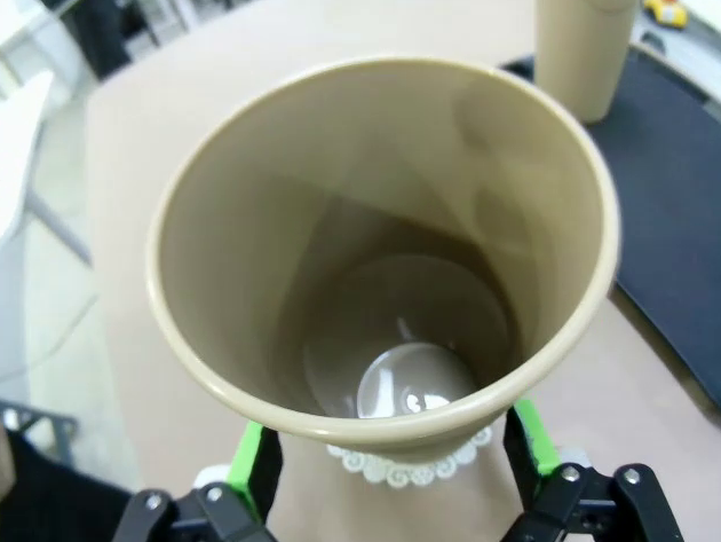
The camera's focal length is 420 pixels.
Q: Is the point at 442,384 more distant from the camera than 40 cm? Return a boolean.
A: False
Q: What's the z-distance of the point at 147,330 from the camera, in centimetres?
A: 25.1
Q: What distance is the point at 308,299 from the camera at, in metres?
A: 0.138
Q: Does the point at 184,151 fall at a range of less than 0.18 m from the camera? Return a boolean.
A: False
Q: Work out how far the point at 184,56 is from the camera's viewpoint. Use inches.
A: 18.1
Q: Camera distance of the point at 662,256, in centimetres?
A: 21.5
